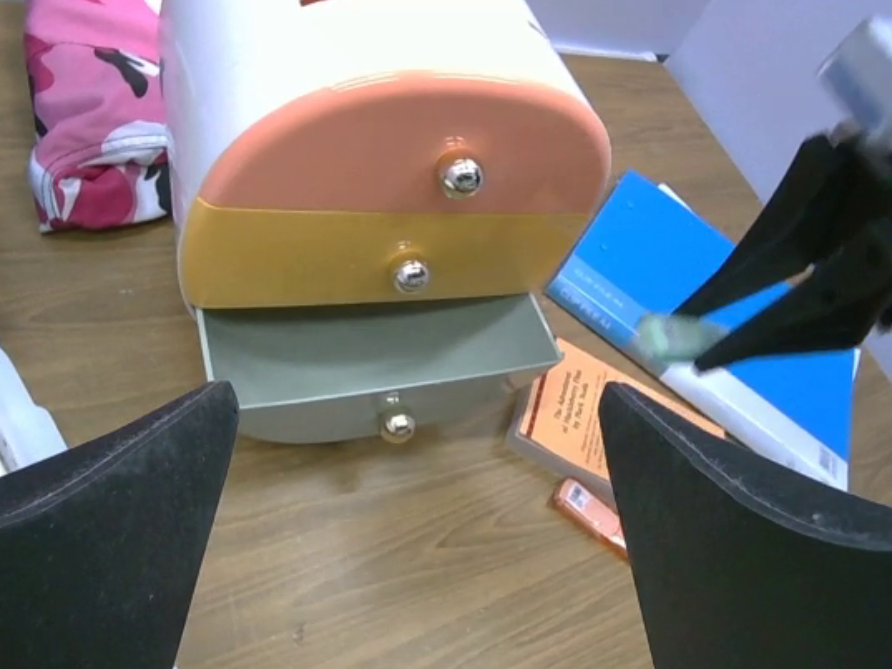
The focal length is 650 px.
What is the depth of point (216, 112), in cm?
28.6
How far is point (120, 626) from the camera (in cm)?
9.8
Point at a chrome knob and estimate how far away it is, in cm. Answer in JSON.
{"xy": [460, 176], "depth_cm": 29.5}
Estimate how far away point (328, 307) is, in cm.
45.3
